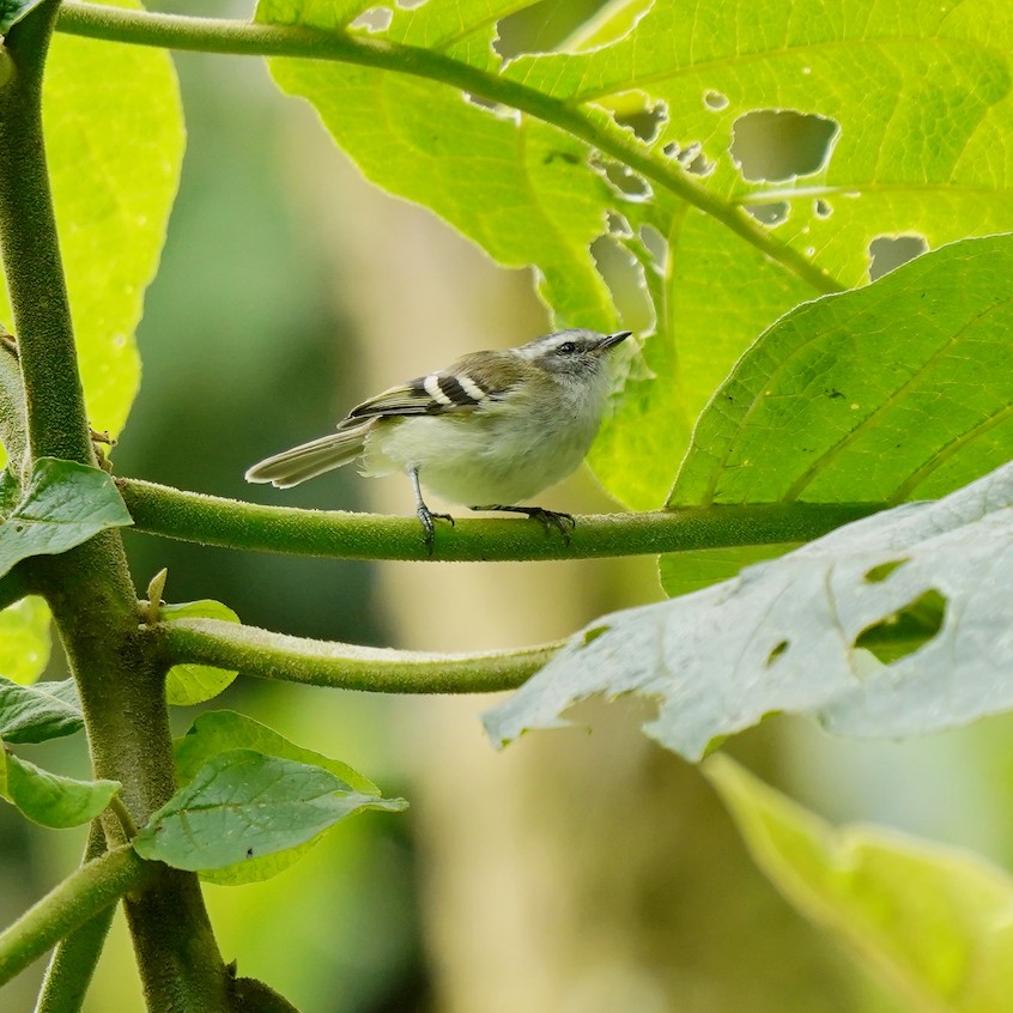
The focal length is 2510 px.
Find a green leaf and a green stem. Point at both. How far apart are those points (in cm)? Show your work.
Green leaf: at (109, 193), depth ≈ 81.9 cm
Green stem: at (438, 72), depth ≈ 74.4 cm
Difference in the image plane ≈ 11.9 cm
Depth difference = 81.9 - 74.4 = 7.5 cm
Distance = sqrt(difference in the image plane^2 + depth difference^2) = sqrt(11.9^2 + 7.5^2) = 14.1 cm
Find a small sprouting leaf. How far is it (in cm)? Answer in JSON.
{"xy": [249, 812], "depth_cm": 59.0}
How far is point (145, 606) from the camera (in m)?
0.625
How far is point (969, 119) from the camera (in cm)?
78.7
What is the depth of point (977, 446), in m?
0.731
